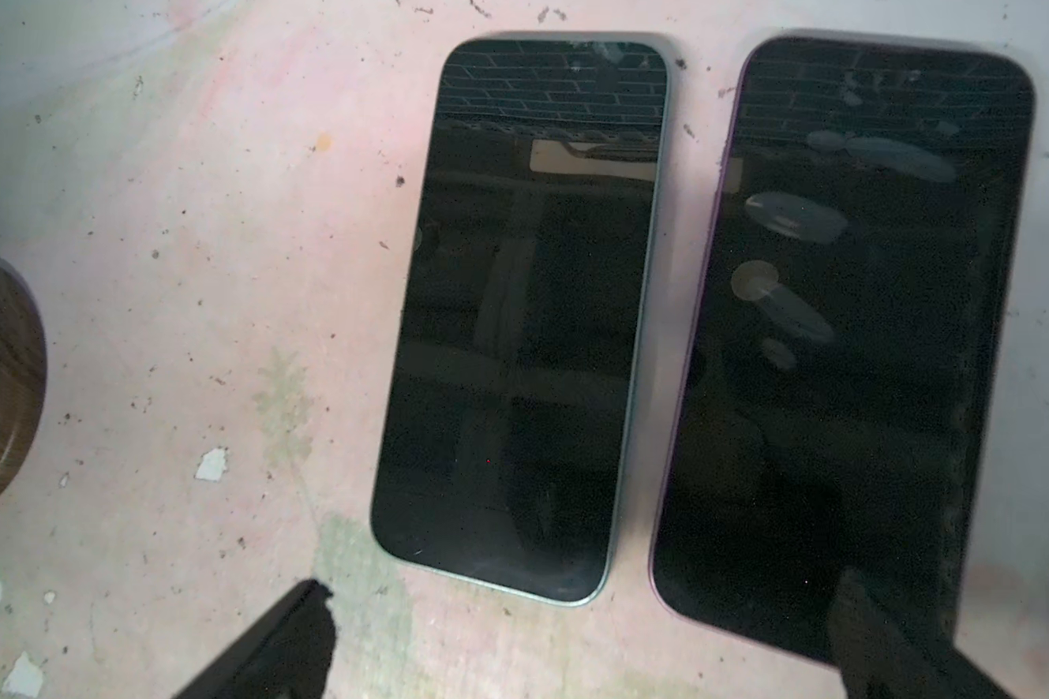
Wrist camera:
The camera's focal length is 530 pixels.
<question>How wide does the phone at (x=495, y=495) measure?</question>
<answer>70 mm</answer>
